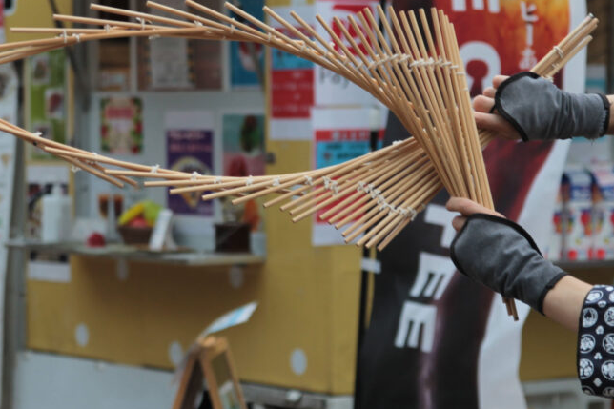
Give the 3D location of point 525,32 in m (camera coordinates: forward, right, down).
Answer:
(4.95, 0.72, -0.57)

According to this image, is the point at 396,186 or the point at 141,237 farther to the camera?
the point at 141,237

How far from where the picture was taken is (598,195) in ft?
19.4

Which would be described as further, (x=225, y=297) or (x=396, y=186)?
(x=225, y=297)

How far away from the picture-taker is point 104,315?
20.9 ft

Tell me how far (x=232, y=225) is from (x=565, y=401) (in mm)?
1472

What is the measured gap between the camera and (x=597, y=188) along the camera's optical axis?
19.4ft

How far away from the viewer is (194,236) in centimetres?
609

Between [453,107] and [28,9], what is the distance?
437 cm

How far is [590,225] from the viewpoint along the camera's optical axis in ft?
19.3

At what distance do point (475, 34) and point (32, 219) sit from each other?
2.59 metres

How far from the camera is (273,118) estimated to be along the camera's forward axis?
558 centimetres

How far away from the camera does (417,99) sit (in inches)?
102

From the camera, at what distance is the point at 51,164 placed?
6571mm

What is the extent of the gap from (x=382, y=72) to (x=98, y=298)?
3.95 meters

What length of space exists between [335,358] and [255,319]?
44 cm

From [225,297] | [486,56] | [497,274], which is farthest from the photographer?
[225,297]

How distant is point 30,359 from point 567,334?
2426 mm

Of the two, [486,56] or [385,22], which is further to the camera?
[486,56]

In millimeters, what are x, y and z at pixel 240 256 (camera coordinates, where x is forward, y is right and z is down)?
(5642, -251, 198)

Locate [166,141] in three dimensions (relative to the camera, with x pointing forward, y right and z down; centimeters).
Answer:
(624, -59, -26)

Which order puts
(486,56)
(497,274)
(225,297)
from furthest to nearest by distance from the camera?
(225,297) > (486,56) > (497,274)

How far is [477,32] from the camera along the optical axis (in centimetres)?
492
